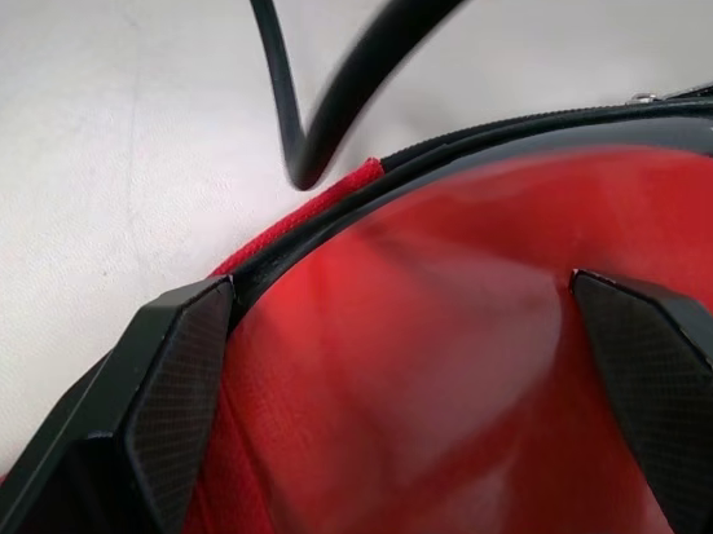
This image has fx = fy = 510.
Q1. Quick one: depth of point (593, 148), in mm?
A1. Around 110mm.

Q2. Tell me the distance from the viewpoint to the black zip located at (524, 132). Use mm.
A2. Around 111mm.

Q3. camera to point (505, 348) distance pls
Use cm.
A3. Around 10cm.

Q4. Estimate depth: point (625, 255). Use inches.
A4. Around 4in.

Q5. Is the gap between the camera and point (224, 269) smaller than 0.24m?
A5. Yes.

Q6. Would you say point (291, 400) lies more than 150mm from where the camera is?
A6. No.

